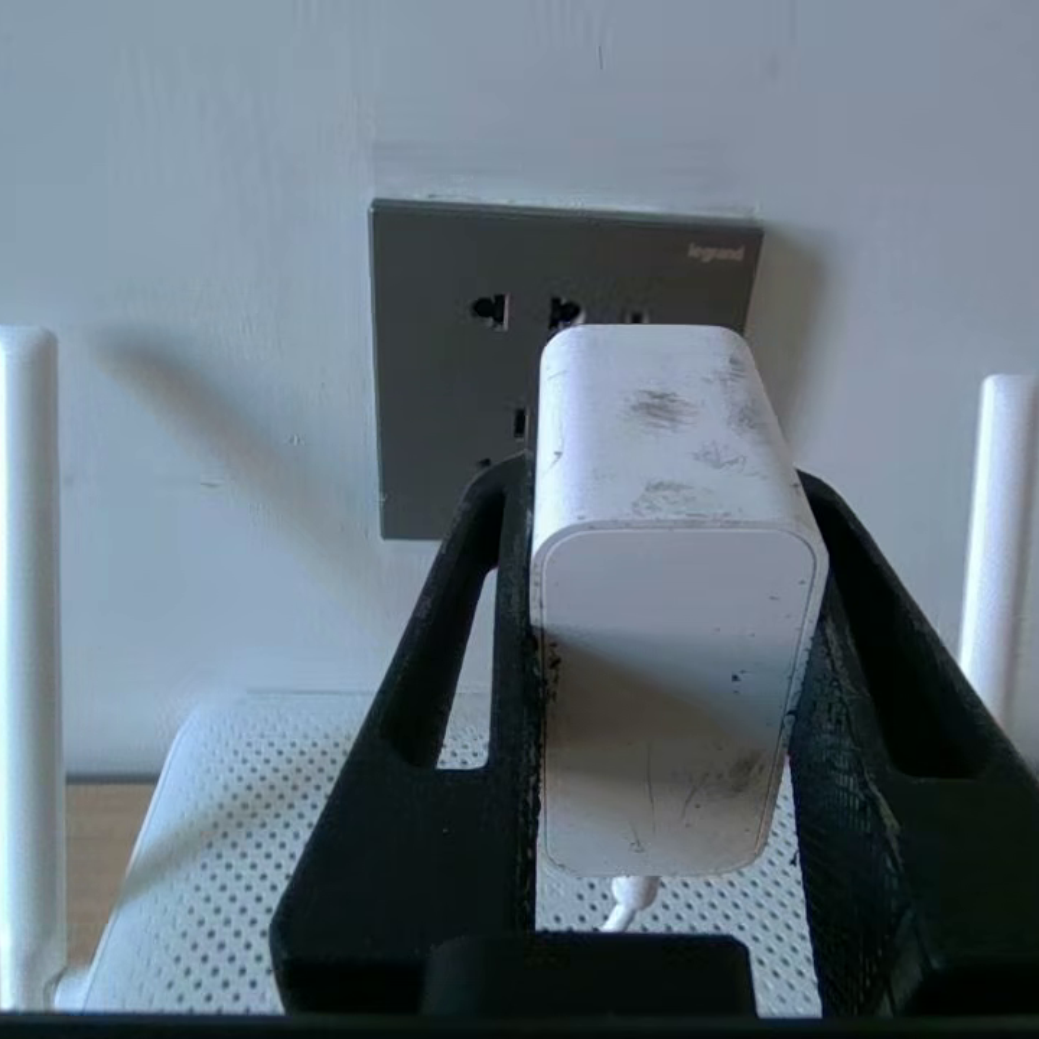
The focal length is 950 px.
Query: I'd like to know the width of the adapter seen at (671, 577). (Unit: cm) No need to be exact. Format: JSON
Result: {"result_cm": 3}
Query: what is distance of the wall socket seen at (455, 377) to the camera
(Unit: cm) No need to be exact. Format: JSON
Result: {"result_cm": 23}
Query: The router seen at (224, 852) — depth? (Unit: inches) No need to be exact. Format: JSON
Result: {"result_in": 10}
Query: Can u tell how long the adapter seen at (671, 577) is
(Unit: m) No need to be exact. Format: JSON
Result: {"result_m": 0.07}
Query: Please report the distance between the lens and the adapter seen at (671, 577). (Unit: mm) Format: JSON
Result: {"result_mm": 93}
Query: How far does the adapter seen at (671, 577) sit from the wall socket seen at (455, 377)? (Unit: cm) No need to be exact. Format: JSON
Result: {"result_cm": 14}
